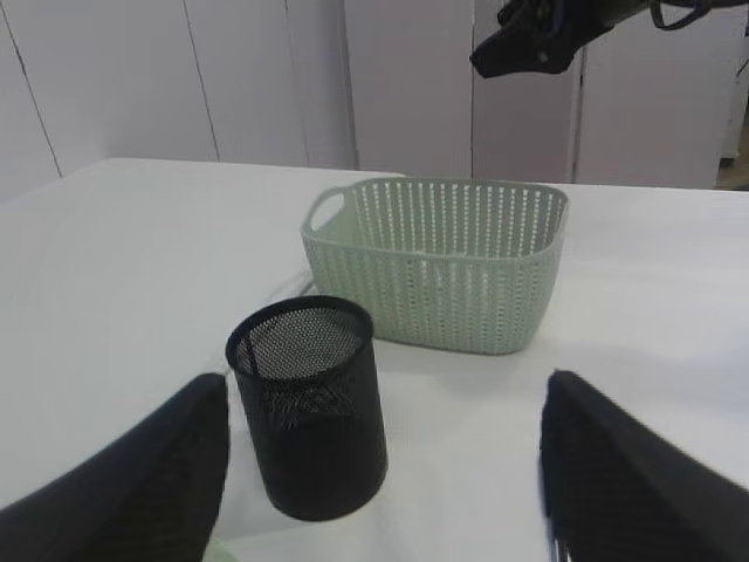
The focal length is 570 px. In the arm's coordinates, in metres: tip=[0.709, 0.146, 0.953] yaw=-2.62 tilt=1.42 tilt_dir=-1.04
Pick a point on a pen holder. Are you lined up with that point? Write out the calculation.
Pen holder: pixel (310, 404)
Going straight down, the gripper lands: below the image
Gap right in the image ≈ -0.048 m
Gap up in the image ≈ 0.135 m
Image right, in the arm's axes = (cos(yaw), sin(yaw)) = (cos(-2.62), sin(-2.62)) = (-0.867, -0.498)
Image up, in the arm's axes = (-sin(yaw), cos(yaw)) = (0.498, -0.867)
Move = gap right × image right + gap up × image up = -0.048 × (-0.867, -0.498) + 0.135 × (0.498, -0.867) = (0.109, -0.093) m
New position = tip + move = (0.709, 0.146) + (0.109, -0.093) = (0.818, 0.053) m
Distance to move = √(0.109² + (-0.093)²) = 0.143 m
Lined up (within 0.02 m)? 0.143 ≥ 0.02, so no
